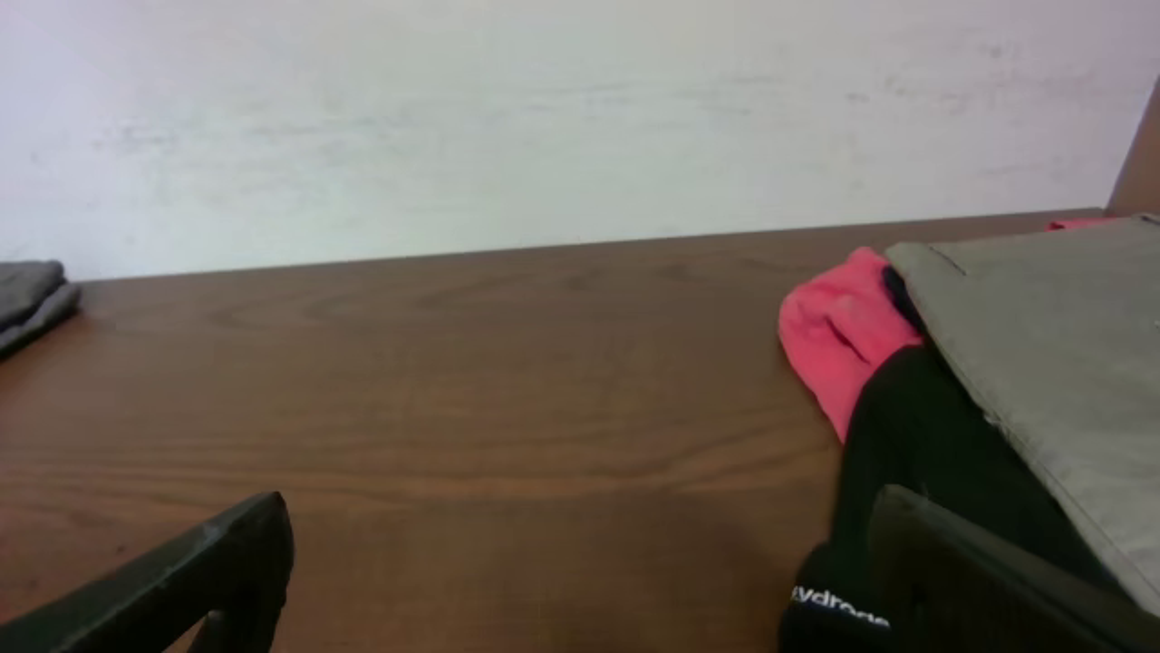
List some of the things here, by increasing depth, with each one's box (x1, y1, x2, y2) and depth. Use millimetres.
1. black cloth: [779, 346, 1127, 651], 322 mm
2. gray cloth: [886, 216, 1160, 615], 365 mm
3. pink cloth: [779, 247, 921, 443], 427 mm
4. black cloth: [883, 267, 928, 337], 457 mm

